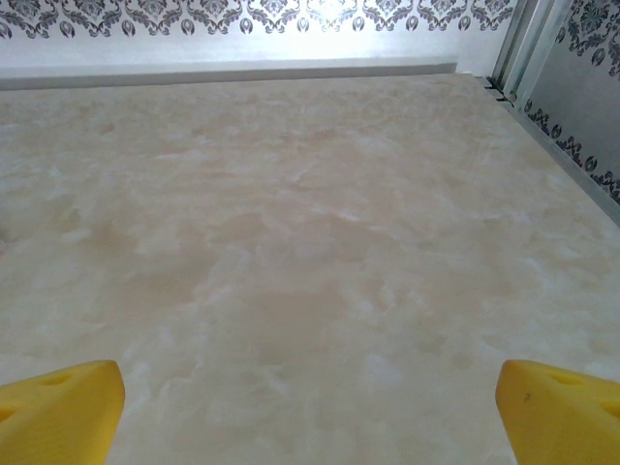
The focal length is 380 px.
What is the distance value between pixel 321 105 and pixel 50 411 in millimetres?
345

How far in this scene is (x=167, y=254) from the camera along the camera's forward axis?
232 millimetres

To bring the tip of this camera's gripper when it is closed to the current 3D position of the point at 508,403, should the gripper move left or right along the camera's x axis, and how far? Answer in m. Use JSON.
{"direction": "right", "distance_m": 0.047}

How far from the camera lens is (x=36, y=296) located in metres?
0.208

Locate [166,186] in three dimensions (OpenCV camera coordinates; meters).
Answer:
(-0.105, -0.037, 0.277)

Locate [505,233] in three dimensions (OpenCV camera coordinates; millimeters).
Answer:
(130, -2, 252)

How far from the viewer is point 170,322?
200 millimetres

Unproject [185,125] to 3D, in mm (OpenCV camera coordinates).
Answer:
(-110, -99, 336)

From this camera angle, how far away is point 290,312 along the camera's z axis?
0.206 meters

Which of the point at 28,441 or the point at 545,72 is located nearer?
the point at 28,441

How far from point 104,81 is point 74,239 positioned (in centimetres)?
25.8

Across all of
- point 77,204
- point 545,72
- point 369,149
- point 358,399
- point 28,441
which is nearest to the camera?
point 28,441

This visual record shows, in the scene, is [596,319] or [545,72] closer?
[596,319]

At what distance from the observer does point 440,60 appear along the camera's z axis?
0.448 m

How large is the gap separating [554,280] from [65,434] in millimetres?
246

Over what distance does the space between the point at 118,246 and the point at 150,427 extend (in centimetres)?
11.6

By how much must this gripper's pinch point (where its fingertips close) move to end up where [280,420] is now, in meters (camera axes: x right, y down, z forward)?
(-0.014, 0.046, 0.074)

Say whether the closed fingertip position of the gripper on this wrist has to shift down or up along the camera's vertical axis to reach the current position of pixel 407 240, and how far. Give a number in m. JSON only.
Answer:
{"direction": "up", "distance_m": 0.033}

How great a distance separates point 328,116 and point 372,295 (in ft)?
0.664

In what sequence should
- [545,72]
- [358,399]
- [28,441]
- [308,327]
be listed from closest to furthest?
[28,441] → [358,399] → [308,327] → [545,72]

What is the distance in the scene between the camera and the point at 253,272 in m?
0.224

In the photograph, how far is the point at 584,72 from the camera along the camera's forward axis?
37.1 centimetres

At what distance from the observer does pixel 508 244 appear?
0.804ft

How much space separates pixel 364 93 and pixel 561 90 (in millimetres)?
212

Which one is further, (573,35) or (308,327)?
(573,35)

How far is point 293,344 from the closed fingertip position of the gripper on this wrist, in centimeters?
10.2

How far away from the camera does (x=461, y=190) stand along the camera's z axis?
284mm
